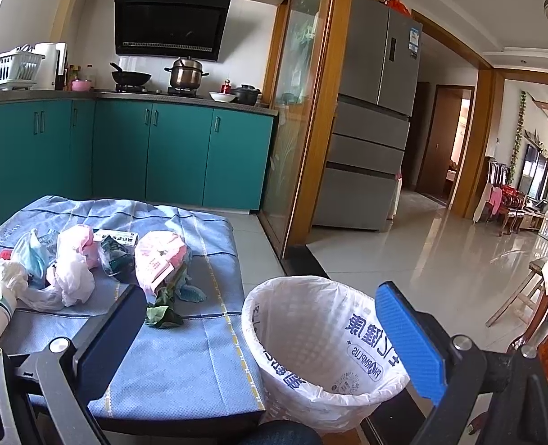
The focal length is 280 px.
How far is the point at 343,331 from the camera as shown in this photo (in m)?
0.517

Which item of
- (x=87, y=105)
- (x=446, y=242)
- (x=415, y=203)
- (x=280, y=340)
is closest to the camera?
(x=280, y=340)

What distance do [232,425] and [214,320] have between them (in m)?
0.151

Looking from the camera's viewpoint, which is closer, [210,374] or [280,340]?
[210,374]

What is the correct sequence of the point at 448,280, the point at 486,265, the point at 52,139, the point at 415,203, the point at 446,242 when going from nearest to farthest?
the point at 52,139, the point at 448,280, the point at 486,265, the point at 446,242, the point at 415,203

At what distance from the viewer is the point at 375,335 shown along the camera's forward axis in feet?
1.538

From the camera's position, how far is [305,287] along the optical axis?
52.1 centimetres

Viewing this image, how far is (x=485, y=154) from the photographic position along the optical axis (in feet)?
10.689

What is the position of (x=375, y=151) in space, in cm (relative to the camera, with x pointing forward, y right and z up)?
(195.9, 77.3, 53.2)

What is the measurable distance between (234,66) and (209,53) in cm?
25.5

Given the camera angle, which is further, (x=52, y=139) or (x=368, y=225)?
(x=368, y=225)

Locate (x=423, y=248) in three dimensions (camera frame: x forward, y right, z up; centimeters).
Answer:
(214.3, 129.1, -24.0)

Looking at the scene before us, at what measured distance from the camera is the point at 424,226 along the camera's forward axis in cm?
275.6

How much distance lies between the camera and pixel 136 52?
1775 millimetres

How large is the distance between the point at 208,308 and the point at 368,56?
1979 mm

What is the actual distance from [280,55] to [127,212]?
187.7 cm

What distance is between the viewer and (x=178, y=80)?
1.769 m

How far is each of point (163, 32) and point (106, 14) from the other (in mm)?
681

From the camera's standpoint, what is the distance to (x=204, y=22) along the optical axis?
166.5 cm

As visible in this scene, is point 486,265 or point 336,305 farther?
point 486,265

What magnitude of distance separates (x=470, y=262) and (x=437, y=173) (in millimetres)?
3160

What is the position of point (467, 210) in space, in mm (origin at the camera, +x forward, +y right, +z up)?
(3526, 2988, 139)

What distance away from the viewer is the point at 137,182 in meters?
1.787
